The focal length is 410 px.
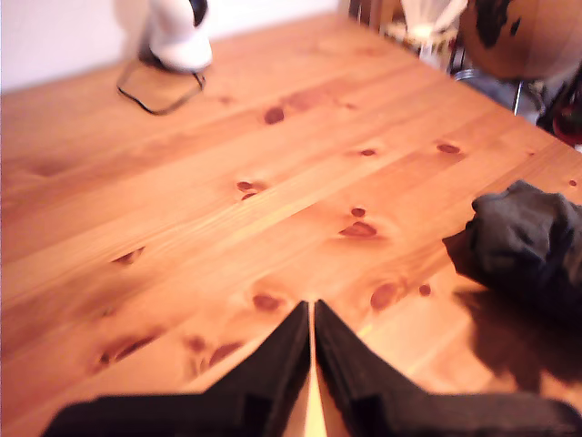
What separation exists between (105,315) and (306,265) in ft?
0.60

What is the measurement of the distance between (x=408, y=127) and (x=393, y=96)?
0.263 ft

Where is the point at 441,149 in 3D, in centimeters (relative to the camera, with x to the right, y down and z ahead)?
(18.4, -10.2, 54.3)

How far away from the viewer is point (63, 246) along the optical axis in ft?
1.28

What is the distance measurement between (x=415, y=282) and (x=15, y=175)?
0.43 metres

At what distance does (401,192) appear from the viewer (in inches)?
19.04

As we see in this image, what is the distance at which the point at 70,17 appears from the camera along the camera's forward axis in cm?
54.2

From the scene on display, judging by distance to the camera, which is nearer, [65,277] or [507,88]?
[65,277]

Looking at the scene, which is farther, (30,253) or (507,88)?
(507,88)

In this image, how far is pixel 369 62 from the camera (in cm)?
68.3

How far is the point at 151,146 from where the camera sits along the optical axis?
49.8 centimetres

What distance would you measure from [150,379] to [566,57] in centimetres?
84.9

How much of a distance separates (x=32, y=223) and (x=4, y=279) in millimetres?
65

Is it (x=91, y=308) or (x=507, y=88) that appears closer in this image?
(x=91, y=308)

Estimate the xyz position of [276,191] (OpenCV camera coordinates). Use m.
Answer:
(-0.028, -0.040, 0.466)

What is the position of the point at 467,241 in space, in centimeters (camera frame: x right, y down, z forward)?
(17.7, 1.6, 44.0)

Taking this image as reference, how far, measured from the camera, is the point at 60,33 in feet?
1.79

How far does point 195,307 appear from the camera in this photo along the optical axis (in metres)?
0.36

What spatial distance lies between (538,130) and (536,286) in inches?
12.92

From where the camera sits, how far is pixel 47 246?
1.279 feet

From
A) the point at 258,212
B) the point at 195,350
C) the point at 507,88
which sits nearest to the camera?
the point at 195,350

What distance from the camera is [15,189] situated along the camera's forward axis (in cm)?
43.2

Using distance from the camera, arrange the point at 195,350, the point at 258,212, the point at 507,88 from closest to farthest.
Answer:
the point at 195,350
the point at 258,212
the point at 507,88
